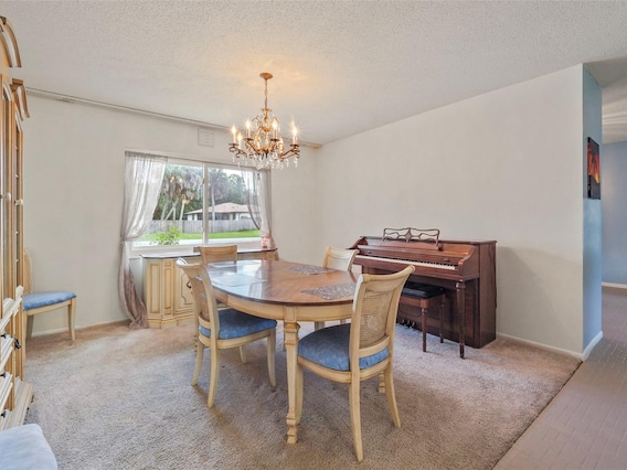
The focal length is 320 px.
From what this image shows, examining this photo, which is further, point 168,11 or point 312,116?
point 312,116

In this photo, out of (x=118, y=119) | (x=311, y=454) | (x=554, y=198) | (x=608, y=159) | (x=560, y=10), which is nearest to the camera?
(x=311, y=454)

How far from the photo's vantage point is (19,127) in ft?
7.56

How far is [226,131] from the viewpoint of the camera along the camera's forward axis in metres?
4.69

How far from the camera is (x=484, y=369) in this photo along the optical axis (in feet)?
8.38

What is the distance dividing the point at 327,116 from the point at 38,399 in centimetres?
377

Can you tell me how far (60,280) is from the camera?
12.1 ft

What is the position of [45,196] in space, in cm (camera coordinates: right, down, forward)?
(-283, -40, 358)

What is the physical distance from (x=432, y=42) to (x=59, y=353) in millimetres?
4108

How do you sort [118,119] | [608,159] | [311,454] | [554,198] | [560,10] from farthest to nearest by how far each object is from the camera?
1. [608,159]
2. [118,119]
3. [554,198]
4. [560,10]
5. [311,454]

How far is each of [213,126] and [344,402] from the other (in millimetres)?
3865

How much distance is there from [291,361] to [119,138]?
11.8 feet

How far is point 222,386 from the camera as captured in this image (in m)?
2.39

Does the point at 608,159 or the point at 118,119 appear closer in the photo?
the point at 118,119

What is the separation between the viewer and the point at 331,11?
80.4 inches

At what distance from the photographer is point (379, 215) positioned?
459 centimetres

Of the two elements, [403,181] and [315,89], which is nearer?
[315,89]

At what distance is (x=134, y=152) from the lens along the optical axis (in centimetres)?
404

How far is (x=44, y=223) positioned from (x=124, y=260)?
83 centimetres

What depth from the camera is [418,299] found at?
113 inches

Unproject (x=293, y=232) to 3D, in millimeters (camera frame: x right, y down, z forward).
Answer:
(-332, -47, 5476)

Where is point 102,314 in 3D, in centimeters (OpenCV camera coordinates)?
(-245, 93, 390)

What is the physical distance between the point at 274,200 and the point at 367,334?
12.4 feet
